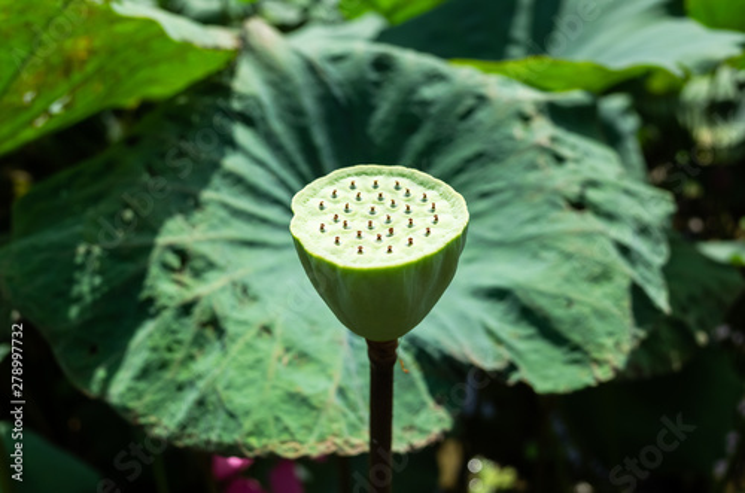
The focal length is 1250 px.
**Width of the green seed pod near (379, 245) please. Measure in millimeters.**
85 mm

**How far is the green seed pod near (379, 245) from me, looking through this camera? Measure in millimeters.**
615 mm

